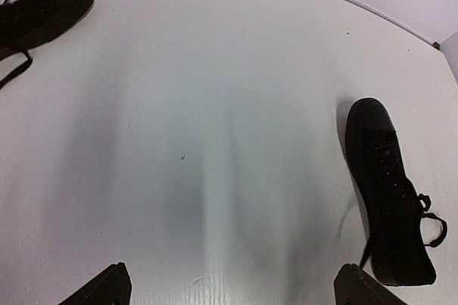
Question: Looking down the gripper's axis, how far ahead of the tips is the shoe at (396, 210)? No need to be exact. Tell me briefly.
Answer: About 14 centimetres along the axis.

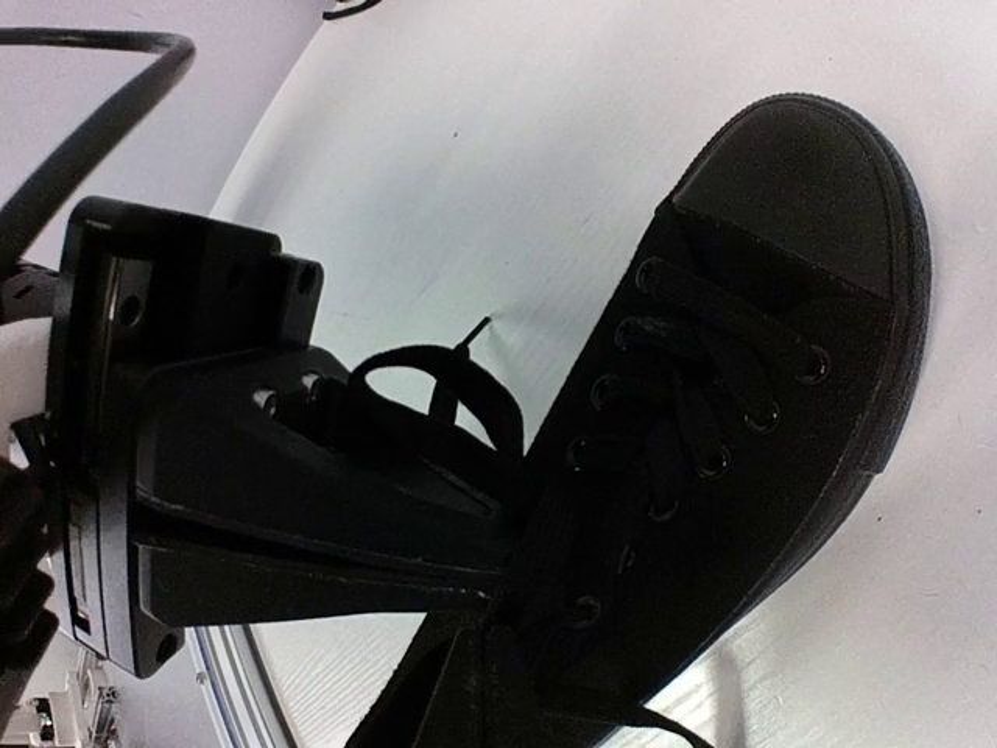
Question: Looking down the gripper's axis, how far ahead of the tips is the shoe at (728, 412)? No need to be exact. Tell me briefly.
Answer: About 4 centimetres along the axis.

